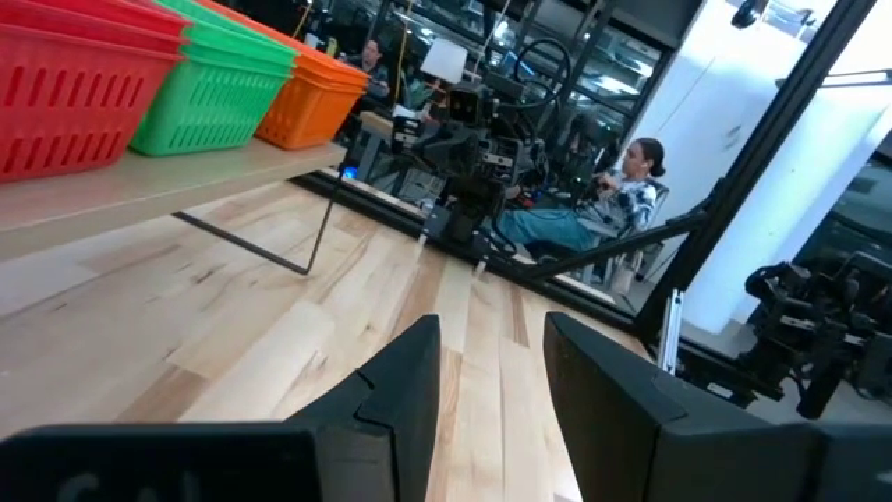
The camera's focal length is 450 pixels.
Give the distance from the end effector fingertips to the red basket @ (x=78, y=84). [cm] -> 17.9
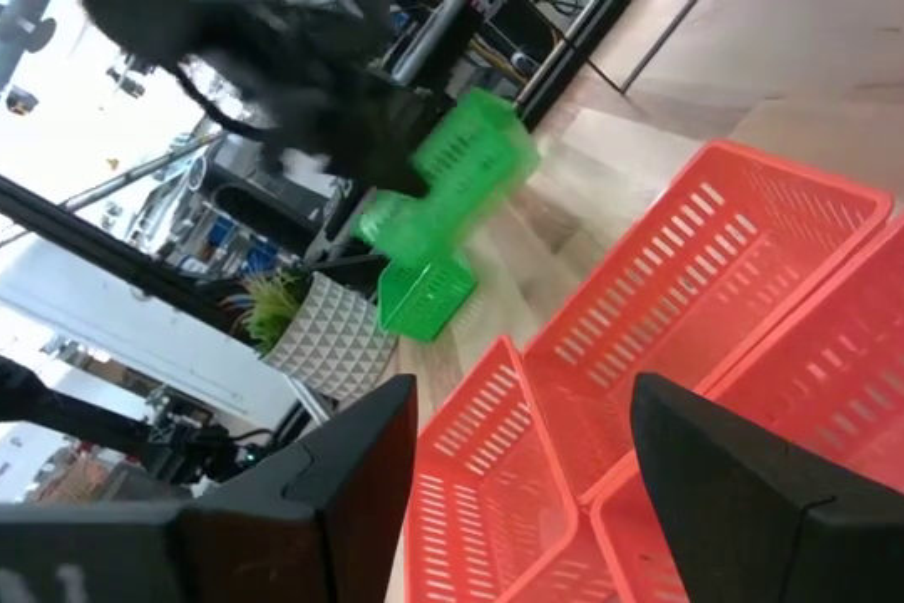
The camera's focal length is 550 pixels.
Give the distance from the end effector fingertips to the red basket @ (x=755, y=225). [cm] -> 23.3
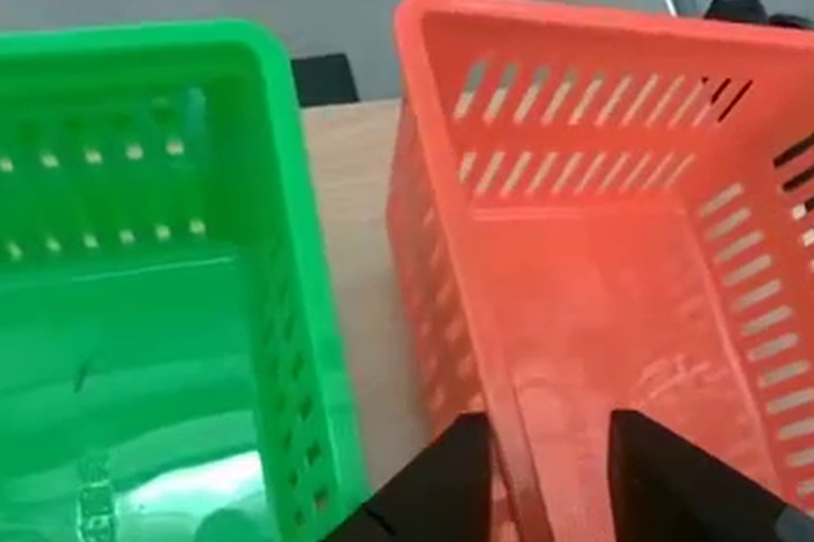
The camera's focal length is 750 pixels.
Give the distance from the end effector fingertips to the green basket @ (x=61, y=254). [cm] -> 13.1
